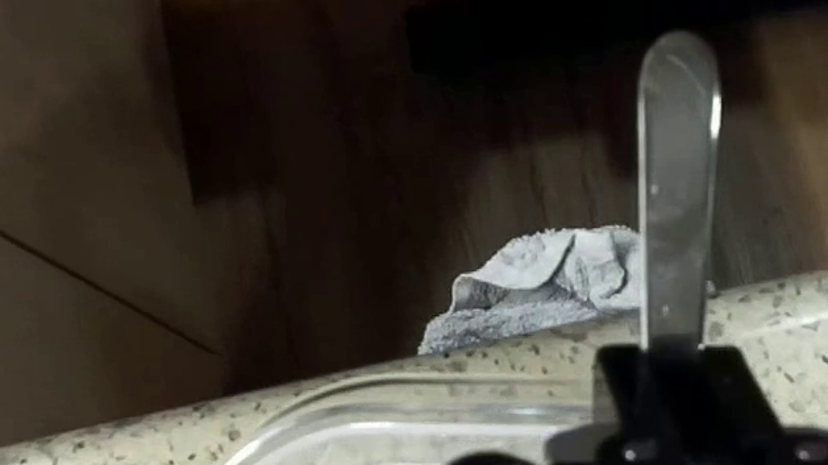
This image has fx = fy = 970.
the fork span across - 0.5in
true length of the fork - 2.0in
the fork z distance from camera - 6.0in
